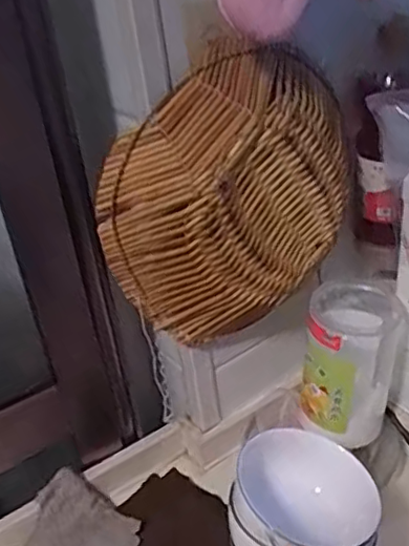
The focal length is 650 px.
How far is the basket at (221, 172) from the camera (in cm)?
64.2
